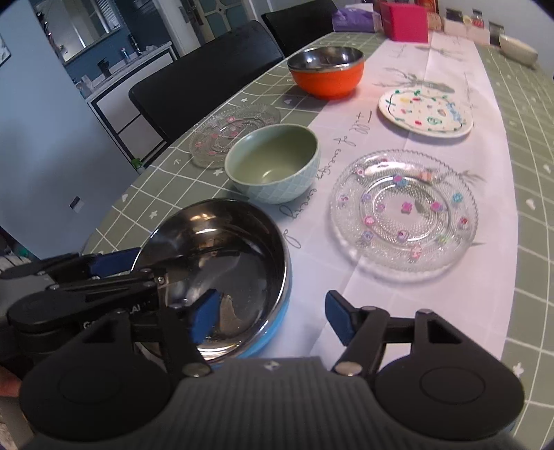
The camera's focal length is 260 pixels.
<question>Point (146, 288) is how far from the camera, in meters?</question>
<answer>Point (146, 288) sits about 0.128 meters away.</answer>
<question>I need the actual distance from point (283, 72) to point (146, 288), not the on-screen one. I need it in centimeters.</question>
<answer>My estimate is 56.3 centimeters.</answer>
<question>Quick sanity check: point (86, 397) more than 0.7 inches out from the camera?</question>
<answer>yes</answer>
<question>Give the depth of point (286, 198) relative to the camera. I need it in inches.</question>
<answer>I'd say 9.9 inches.</answer>
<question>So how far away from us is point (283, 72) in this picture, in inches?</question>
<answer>It's roughly 20.2 inches from the lens.</answer>
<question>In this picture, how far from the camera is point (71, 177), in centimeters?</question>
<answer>Somewhere near 123.5 centimeters.</answer>
